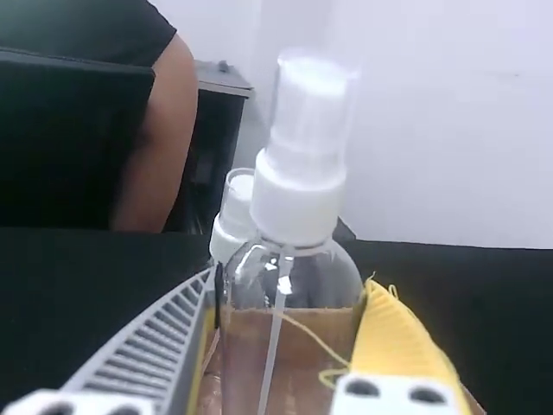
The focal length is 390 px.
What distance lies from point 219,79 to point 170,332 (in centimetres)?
154.8

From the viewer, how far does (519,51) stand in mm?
698

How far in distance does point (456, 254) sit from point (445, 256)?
23 millimetres

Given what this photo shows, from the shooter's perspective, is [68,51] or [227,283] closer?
[227,283]

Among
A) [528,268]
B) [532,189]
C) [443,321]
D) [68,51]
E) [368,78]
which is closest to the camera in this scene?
[443,321]

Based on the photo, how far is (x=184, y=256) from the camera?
378mm

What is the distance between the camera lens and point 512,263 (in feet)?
1.701

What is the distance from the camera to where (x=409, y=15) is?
94.1 centimetres

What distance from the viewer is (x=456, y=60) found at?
2.687ft

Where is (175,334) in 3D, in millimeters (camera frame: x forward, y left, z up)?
(95, 22, -32)

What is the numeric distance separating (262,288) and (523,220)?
2.421 ft

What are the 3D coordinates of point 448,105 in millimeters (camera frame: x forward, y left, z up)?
(839, -388, 204)

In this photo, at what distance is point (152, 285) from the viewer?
1.080 feet

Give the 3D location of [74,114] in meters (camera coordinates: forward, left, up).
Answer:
(0.444, 0.215, 0.098)

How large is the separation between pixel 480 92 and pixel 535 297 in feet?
1.533

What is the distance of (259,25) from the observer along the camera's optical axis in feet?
5.379

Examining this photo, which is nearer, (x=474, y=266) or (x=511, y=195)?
(x=474, y=266)

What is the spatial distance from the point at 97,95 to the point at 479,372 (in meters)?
0.467

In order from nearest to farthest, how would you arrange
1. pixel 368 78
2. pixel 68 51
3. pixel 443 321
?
pixel 443 321 → pixel 68 51 → pixel 368 78

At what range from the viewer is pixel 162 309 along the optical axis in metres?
0.101

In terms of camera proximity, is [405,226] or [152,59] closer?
[152,59]

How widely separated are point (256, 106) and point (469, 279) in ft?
4.046

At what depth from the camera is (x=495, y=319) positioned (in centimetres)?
39.5
